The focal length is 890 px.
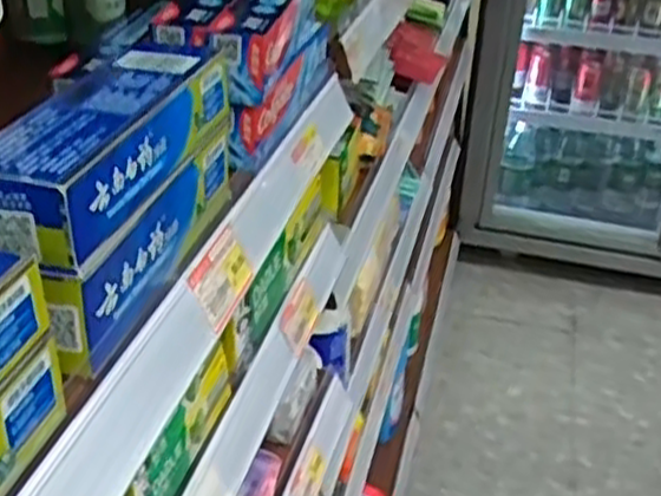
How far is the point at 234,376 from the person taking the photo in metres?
0.644

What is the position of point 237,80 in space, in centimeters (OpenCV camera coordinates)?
(-6.0, -10.8, 57.6)

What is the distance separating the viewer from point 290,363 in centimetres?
73.4

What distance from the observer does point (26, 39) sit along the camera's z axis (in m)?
0.784

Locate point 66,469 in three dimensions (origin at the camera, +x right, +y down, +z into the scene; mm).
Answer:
(-112, 94, 377)

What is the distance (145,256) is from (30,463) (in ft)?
0.413

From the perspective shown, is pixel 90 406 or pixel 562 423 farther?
pixel 562 423

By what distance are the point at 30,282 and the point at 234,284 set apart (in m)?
0.204

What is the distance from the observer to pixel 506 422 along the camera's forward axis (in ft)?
8.566

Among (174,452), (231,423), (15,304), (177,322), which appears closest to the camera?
(15,304)

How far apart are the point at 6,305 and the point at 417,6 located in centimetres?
162.8

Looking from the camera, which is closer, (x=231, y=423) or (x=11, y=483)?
(x=11, y=483)

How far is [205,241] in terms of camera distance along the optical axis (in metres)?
0.514

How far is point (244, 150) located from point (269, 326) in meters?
0.170

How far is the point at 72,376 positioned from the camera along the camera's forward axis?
400 mm

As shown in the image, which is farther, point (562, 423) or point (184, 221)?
point (562, 423)

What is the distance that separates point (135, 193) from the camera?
16.77 inches

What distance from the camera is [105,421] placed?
411mm

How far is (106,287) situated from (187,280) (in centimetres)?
8.8

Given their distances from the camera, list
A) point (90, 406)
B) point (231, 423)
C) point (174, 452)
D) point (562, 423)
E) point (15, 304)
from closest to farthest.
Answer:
point (15, 304), point (90, 406), point (174, 452), point (231, 423), point (562, 423)

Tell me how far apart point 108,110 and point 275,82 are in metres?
0.221

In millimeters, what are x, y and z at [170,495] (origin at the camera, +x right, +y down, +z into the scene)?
(-97, 150, 541)

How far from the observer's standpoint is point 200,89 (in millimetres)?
493
